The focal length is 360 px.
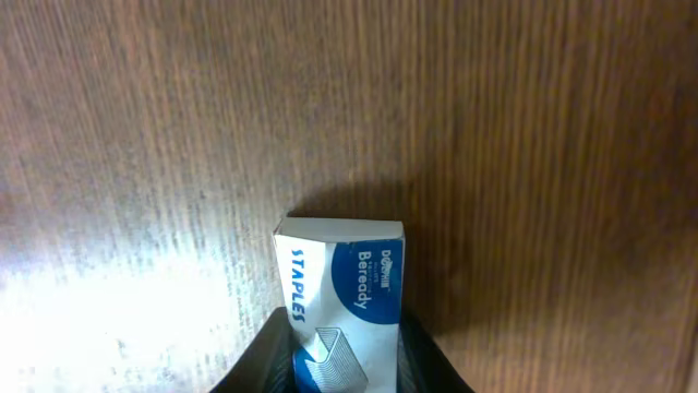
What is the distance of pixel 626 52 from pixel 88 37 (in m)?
0.127

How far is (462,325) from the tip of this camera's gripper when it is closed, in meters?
0.033

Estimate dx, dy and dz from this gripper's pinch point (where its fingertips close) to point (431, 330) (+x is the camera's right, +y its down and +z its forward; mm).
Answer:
(24, 3, 4)

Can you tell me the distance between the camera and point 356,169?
0.090 metres

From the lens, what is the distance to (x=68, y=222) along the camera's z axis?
0.100m

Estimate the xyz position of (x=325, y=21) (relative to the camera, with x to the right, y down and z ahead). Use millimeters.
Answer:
(-5, -40, 82)

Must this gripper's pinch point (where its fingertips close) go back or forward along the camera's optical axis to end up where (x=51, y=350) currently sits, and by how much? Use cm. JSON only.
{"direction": "forward", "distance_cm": 1.8}

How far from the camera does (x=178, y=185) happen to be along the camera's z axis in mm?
95

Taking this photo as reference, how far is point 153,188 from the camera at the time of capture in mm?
96

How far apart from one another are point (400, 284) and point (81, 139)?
3.60 inches

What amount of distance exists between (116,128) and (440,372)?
0.096 metres

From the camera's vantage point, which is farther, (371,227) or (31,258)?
(31,258)

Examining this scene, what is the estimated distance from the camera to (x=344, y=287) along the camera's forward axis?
0.254ft

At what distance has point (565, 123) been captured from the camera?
8.2 centimetres

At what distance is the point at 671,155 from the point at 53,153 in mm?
157

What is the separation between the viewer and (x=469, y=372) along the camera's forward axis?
10.1 cm

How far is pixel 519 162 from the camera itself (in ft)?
0.281

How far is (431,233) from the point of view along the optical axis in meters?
0.092

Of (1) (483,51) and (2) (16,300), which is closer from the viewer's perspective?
(1) (483,51)

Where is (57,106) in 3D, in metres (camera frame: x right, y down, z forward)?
(-0.076, -0.023, 0.092)

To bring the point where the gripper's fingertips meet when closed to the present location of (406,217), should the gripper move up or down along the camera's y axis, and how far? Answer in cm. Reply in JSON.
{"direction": "up", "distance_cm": 2.9}

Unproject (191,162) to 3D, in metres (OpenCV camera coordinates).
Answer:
(-0.041, -0.009, 0.093)

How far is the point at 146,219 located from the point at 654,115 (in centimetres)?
13.0

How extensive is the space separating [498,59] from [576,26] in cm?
1.8
